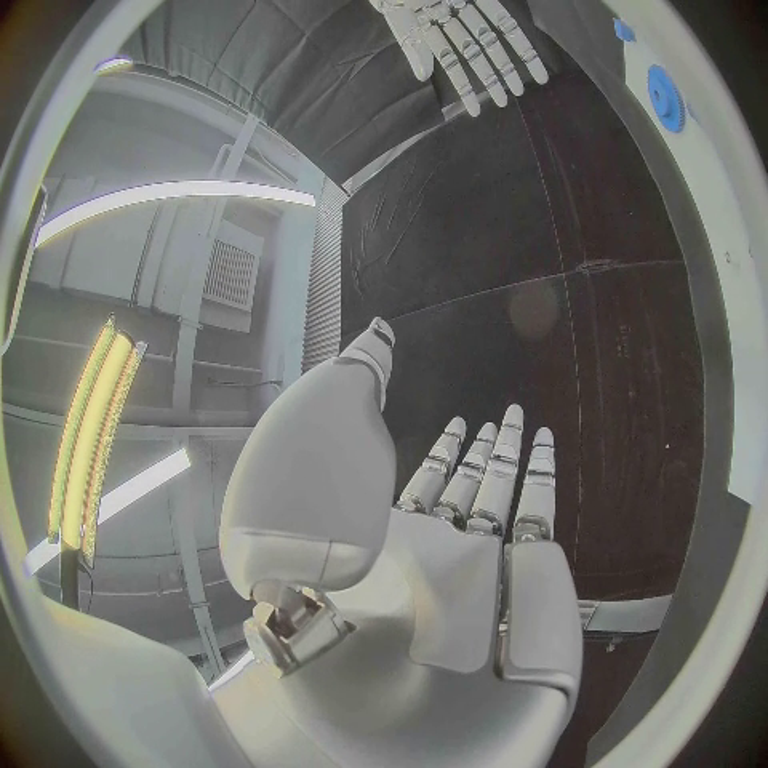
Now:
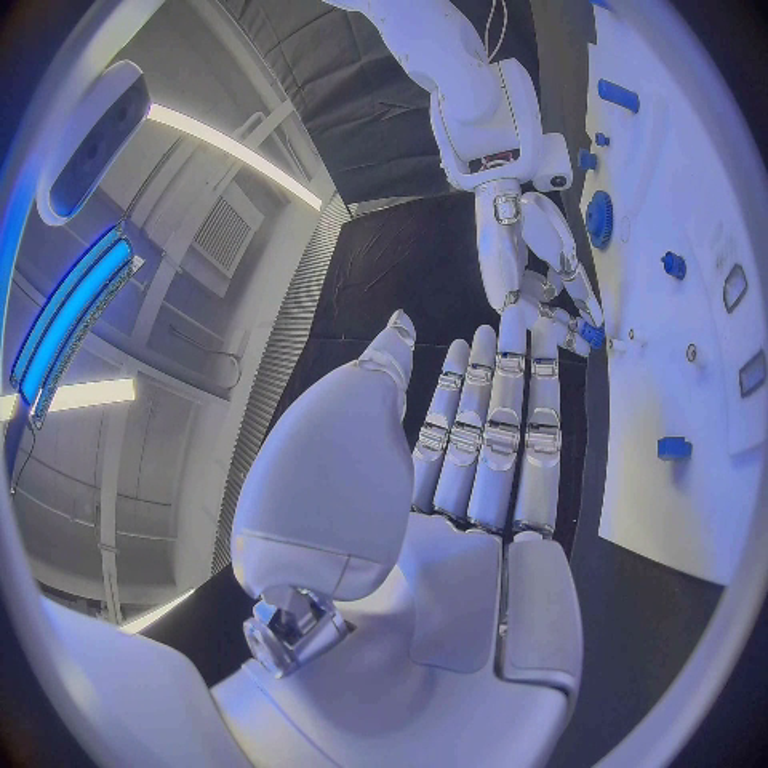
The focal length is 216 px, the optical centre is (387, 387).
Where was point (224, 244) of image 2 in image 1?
[234, 282]
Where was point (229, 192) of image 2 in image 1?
[223, 232]
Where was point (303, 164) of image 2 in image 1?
[283, 168]
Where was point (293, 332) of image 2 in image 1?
[325, 335]
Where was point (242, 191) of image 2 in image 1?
[234, 224]
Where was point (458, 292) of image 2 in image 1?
[490, 223]
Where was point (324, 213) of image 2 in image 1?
[319, 206]
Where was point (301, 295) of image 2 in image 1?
[322, 296]
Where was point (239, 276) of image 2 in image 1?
[258, 305]
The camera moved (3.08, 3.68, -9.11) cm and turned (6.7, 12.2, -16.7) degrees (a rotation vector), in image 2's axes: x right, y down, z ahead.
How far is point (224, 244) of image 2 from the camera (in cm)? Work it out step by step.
Match in image 1: (234, 282)
Lens distortion: too large to triangulate
Depth ≈ 167.6 cm
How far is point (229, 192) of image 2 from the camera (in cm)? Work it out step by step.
Match in image 1: (223, 232)
Lens distortion: too large to triangulate
Depth ≈ 153.5 cm
